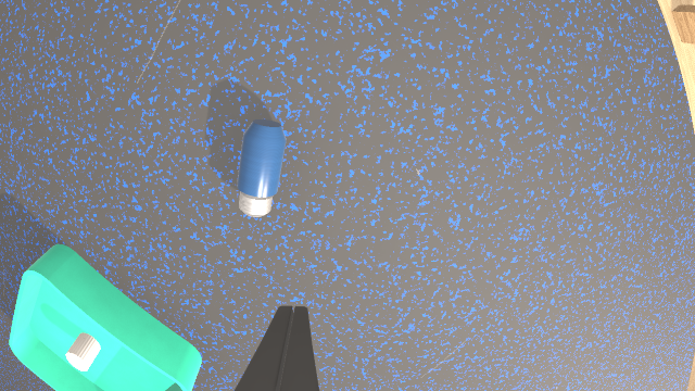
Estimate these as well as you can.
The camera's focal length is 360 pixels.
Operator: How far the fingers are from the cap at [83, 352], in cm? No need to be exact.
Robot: ~27 centimeters
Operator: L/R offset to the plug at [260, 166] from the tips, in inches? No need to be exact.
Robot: 1 inch to the left
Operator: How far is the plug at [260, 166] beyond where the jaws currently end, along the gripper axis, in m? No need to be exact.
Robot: ~0.09 meters
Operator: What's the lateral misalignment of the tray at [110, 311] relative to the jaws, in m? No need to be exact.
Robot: 0.15 meters to the left
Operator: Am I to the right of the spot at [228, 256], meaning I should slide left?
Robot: yes
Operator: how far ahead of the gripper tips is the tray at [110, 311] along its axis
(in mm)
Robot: ~92 millimeters
